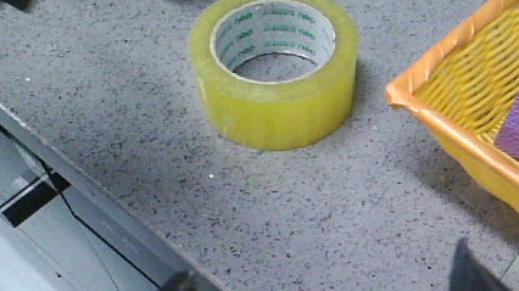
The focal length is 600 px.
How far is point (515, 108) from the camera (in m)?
0.345
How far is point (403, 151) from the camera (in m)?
0.394
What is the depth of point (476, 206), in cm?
36.8
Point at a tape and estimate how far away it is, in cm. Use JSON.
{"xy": [252, 23], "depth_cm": 42.5}
